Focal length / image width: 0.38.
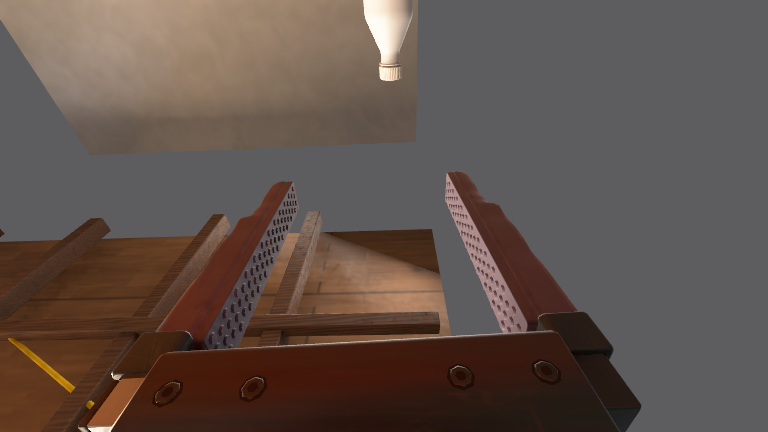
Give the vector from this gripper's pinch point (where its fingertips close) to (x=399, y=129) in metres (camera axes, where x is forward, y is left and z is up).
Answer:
(4.426, -0.239, 1.279)

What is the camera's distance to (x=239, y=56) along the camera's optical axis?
4.047 metres

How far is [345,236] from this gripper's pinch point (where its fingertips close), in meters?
2.796

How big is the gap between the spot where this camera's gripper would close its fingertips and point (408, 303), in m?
2.206

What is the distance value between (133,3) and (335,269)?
4165 millimetres

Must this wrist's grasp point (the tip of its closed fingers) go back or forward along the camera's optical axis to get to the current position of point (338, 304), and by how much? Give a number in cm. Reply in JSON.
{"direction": "forward", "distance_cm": 212.0}

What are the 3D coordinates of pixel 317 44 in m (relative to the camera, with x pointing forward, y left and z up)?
(3.953, 0.855, 2.205)

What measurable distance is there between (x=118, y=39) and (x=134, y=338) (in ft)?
13.557

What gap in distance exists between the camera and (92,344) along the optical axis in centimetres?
211.5

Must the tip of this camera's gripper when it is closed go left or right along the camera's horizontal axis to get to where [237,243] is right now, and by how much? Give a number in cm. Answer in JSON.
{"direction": "left", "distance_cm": 4.7}

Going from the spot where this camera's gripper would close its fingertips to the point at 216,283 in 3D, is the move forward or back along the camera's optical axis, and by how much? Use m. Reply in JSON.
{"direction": "back", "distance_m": 0.074}

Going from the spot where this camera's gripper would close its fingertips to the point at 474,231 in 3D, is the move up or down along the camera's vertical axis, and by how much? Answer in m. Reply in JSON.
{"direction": "down", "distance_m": 0.020}

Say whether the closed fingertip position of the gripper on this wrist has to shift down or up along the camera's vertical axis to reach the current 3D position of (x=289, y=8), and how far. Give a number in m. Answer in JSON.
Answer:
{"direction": "up", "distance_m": 2.505}

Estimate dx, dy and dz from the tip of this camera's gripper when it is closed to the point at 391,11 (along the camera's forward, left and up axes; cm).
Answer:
(18.5, -1.6, 22.1)

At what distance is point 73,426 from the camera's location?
149.6 cm

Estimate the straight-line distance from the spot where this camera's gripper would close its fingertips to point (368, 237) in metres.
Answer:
2.748

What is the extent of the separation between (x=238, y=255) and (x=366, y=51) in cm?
444.4

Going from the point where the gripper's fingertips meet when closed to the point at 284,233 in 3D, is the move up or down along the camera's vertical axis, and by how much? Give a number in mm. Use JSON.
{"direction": "down", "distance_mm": 22}

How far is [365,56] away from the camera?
402.6cm

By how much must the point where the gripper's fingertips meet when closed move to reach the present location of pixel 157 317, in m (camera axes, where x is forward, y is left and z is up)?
(1.762, 1.415, -0.651)
